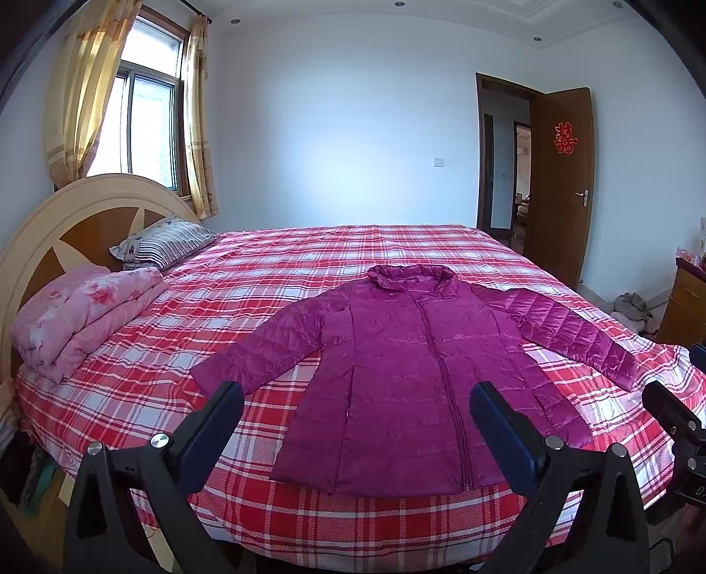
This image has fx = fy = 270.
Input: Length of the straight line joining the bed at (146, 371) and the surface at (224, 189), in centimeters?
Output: 228.5 cm
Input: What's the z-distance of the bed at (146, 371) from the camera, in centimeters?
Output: 40.3 cm
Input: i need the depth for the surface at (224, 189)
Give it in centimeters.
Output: 216.3 cm
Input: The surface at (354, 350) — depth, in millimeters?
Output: 449 mm
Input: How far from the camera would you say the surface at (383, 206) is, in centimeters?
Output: 231.5 cm
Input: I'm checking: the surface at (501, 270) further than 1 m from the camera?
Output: no
